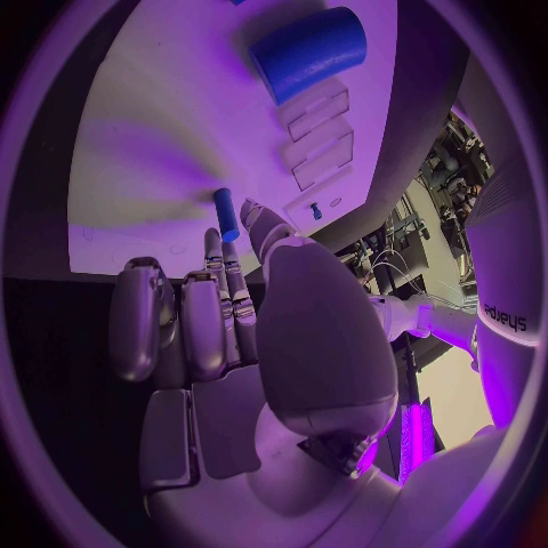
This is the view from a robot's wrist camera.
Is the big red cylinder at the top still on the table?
There's a big cylinder at the top of the table, but it's blue, not red.
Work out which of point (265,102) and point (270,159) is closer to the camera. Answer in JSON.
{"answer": "point (265,102)"}
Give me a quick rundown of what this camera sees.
A metallic robot hand reaches over a white surface, with its fingertips near a small blue cylinder. A larger blue cylinder, some clear rectangular pieces and a tiny blue part are also on the surface. Part of a white robot and a cluttered area with cables show on the right, under purple light.
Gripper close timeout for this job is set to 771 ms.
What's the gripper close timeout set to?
771 ms
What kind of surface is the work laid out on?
A smooth white tabletop or panel, tinted purple by the lighting.
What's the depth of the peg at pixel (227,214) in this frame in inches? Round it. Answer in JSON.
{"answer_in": 5}
